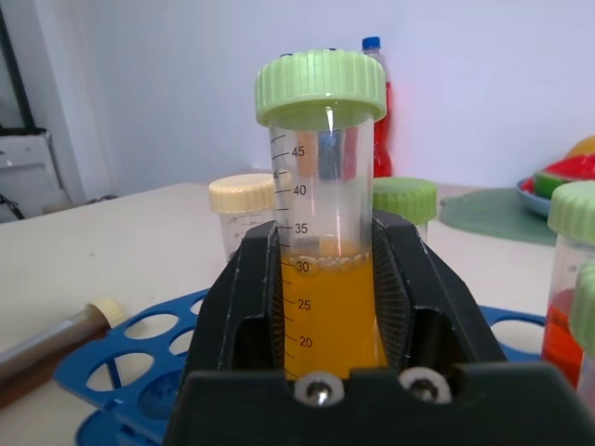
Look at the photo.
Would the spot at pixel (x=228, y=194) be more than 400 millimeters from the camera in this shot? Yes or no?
No
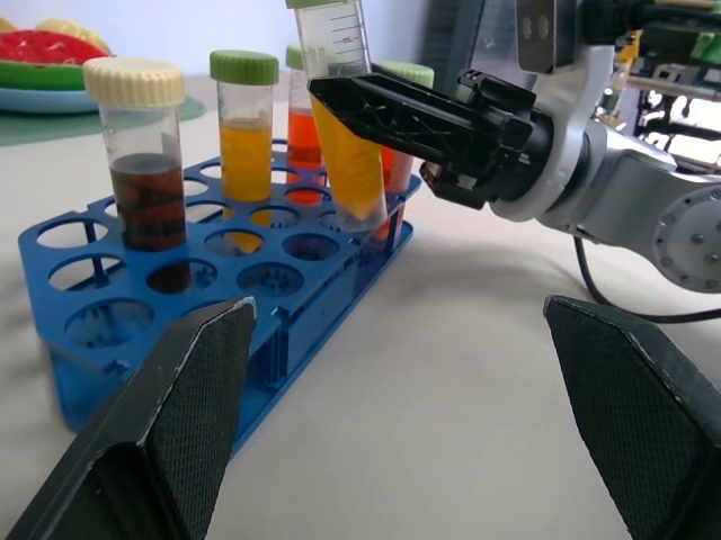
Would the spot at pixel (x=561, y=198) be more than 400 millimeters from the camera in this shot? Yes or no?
No
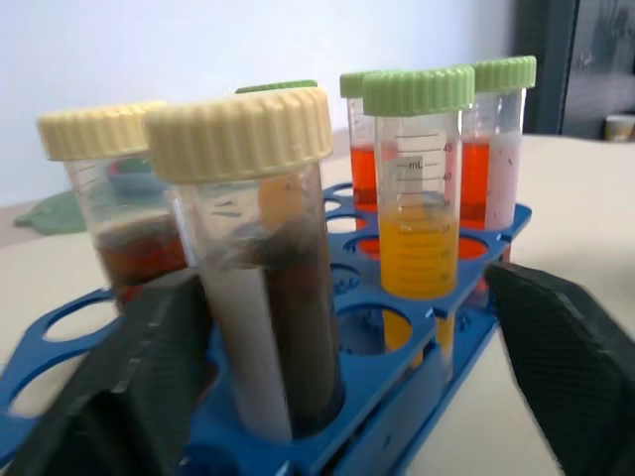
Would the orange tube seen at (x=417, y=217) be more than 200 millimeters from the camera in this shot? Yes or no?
No
